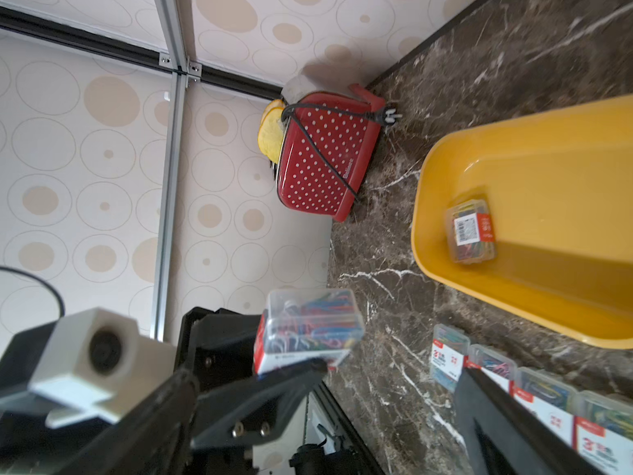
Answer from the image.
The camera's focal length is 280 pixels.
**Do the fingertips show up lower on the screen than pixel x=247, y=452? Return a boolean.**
False

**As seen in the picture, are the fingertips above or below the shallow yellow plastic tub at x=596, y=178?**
Below

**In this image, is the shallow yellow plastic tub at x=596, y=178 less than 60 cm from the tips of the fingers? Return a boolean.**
True

